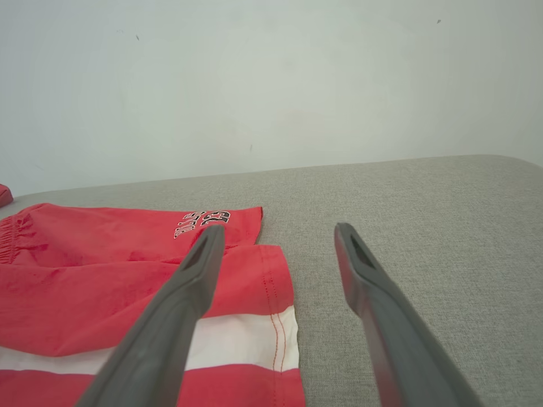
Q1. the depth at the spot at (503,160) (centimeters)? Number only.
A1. 41.8

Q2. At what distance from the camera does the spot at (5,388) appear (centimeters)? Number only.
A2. 18.6

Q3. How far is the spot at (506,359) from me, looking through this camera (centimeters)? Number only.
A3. 15.4

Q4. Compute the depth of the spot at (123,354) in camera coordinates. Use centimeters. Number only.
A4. 5.9

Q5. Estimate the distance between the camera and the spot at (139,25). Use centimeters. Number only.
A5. 57.2

